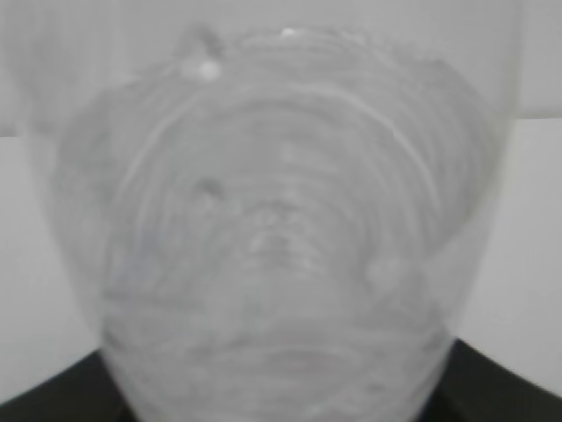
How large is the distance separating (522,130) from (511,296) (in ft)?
0.648

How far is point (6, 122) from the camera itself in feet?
1.511

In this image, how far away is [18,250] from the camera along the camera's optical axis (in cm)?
32.6

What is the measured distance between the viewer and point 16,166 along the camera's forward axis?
422mm

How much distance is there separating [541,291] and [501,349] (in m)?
0.050

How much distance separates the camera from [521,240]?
28.5 centimetres

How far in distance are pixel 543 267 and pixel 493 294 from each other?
41 millimetres

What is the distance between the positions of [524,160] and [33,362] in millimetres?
375

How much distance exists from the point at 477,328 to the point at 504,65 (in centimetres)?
25.0

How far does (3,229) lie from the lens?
34.7 centimetres

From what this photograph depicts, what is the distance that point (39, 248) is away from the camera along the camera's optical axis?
32.5 cm

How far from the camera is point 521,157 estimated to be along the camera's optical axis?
356 mm

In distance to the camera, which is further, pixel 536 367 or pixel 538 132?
pixel 538 132

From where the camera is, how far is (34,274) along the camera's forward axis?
0.998 ft

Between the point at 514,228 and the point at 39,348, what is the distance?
0.310 meters

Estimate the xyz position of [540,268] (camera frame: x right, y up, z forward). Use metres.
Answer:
(0.157, -0.045, 0.265)

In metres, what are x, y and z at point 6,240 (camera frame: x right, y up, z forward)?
(-0.214, -0.035, 0.336)

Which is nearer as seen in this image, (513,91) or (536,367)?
(536,367)

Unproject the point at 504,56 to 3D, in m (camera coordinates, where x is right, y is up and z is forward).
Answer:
(0.192, 0.120, 0.377)

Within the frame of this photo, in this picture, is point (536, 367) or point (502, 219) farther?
point (502, 219)

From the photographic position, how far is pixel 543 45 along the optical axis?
37.5 centimetres
